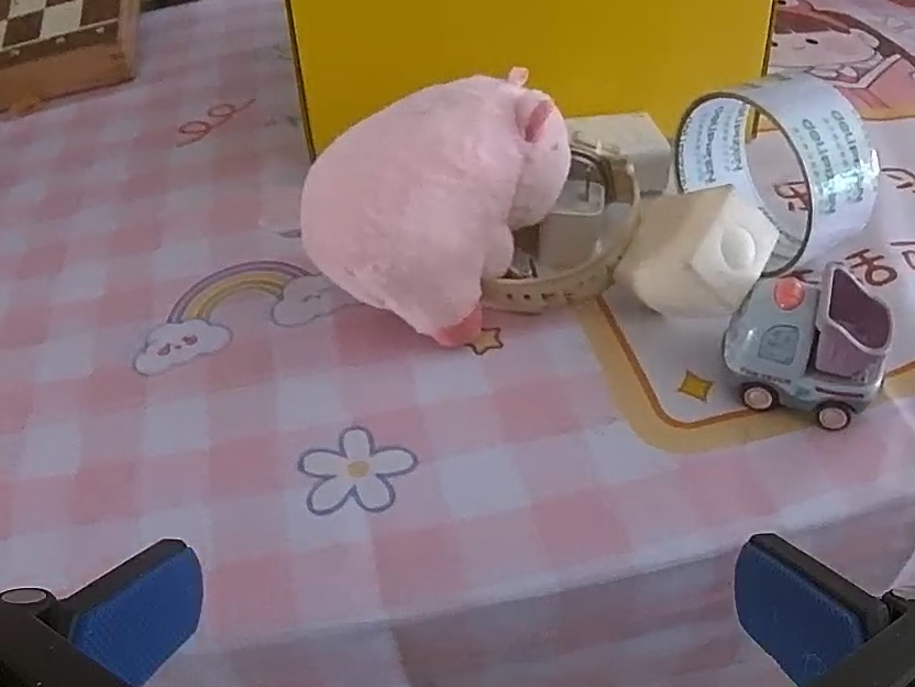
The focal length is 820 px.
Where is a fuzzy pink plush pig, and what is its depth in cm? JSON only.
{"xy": [416, 199], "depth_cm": 28.2}
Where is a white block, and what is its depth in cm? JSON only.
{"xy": [697, 254], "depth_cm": 27.8}
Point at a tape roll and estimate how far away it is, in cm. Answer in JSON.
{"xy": [813, 115], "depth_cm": 29.3}
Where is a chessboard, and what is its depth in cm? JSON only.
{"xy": [50, 25], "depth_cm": 49.2}
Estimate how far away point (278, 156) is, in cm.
43.3
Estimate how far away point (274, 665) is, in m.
0.236
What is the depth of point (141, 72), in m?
0.537
